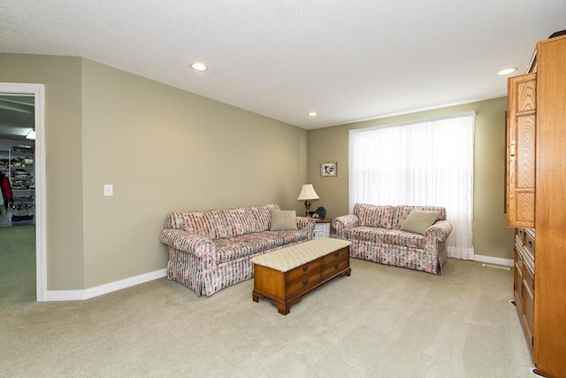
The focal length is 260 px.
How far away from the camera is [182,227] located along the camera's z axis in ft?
10.5

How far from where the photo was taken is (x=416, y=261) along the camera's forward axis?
348cm

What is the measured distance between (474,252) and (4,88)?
620 centimetres

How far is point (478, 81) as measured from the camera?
10.3 ft

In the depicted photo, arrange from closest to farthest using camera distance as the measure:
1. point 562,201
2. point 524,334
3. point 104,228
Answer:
point 562,201, point 524,334, point 104,228

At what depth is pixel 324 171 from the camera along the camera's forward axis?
18.4 feet

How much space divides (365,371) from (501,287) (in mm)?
2328

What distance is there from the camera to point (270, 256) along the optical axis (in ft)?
8.79

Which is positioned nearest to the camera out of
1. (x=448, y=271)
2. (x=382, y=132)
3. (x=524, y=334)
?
(x=524, y=334)

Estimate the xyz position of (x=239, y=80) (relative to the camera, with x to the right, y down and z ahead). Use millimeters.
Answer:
(-536, -1332, 3129)

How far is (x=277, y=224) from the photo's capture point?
4113 mm

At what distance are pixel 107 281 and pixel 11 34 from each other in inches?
96.6

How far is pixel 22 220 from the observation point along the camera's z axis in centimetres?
744

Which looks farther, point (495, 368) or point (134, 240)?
point (134, 240)

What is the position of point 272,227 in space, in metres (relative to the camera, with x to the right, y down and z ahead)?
(-0.16, 0.63, 4.13)

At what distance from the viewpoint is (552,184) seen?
1521mm

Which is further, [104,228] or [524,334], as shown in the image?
[104,228]

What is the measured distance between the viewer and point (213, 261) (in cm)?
274

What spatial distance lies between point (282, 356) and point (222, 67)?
2762mm

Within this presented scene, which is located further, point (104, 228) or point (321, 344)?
point (104, 228)

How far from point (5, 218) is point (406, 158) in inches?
403

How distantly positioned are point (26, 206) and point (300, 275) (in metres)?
9.27

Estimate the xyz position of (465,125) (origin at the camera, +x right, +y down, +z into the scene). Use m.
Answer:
(2.83, -0.99, 3.96)
